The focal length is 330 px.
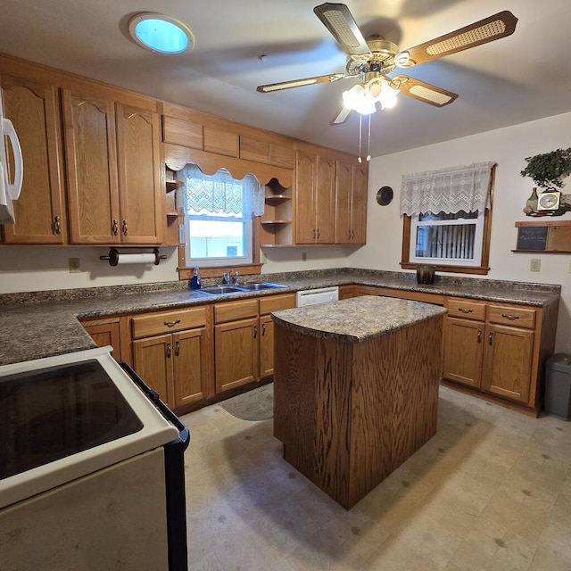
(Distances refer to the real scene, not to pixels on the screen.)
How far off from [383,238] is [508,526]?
314 cm

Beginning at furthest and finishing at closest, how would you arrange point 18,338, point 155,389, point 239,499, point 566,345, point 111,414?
point 566,345, point 155,389, point 239,499, point 18,338, point 111,414

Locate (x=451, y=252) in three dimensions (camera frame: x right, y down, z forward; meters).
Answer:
(1.81, -0.37, 3.62)

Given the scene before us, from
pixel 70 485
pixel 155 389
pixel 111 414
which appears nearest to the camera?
pixel 70 485

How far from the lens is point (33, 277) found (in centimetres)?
233

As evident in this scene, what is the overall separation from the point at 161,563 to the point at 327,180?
11.8 feet

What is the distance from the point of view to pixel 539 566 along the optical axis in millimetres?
1391

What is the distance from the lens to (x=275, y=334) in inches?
76.4

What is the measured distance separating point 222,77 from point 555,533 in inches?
121

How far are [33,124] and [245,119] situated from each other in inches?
60.6

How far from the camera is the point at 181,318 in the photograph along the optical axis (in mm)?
2463

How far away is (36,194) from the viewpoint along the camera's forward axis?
2.04 meters

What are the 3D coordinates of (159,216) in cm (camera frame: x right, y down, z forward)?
(-97, -53, 254)

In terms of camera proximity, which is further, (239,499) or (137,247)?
(137,247)

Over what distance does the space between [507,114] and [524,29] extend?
1.30m

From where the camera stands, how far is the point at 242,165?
3.02 metres

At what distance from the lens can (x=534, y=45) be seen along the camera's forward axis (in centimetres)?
178

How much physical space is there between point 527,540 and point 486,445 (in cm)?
75

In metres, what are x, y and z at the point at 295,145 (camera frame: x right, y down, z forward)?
(0.11, -1.44, 3.40)

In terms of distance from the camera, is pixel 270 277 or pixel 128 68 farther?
pixel 270 277

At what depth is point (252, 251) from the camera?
11.8 ft

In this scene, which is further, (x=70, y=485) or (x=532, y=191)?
(x=532, y=191)

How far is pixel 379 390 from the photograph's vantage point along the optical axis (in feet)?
5.70
